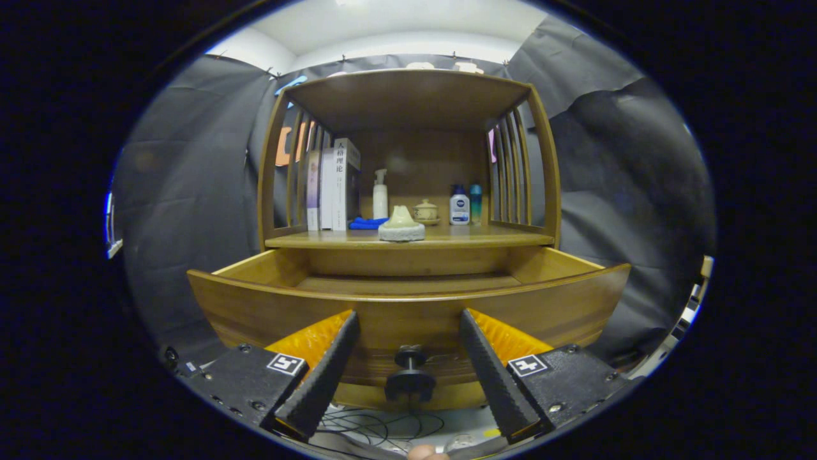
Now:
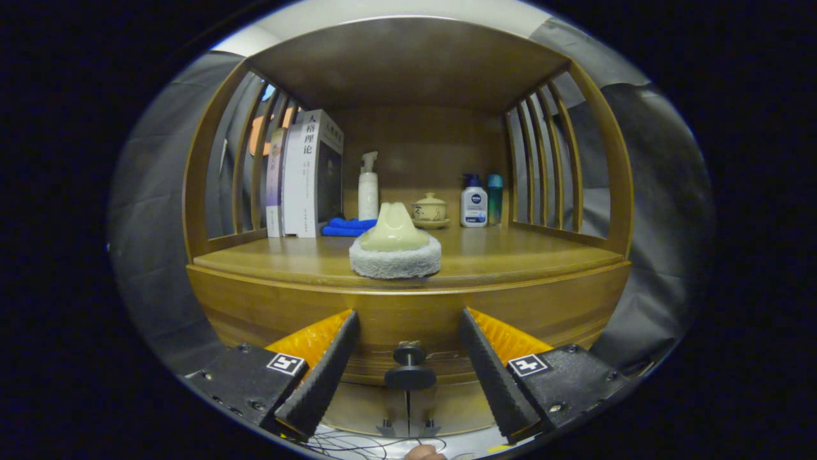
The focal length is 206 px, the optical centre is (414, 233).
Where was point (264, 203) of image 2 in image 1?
[305, 206]
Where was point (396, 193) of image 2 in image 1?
[400, 199]
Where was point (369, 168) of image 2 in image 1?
[380, 181]
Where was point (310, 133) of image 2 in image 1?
[340, 156]
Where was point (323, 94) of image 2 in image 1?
[345, 122]
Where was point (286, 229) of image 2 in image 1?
[322, 224]
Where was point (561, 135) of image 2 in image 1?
[520, 151]
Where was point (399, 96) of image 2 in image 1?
[401, 124]
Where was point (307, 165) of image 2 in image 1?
[339, 180]
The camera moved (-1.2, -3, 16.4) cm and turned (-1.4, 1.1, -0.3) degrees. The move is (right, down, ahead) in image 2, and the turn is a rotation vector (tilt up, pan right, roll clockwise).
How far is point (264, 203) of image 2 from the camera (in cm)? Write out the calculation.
In image 1: (305, 206)
Lens distortion: too large to triangulate
Depth ~ 31.0 cm
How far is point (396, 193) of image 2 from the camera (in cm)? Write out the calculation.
In image 1: (400, 199)
Lens distortion: small
With the camera's turn undone = (400, 199) rotated by (1.4, -1.1, 0.3) degrees = (396, 194)
Parallax in y = 194 - 193 = 1 px, too small to triangulate
Depth ~ 47.4 cm
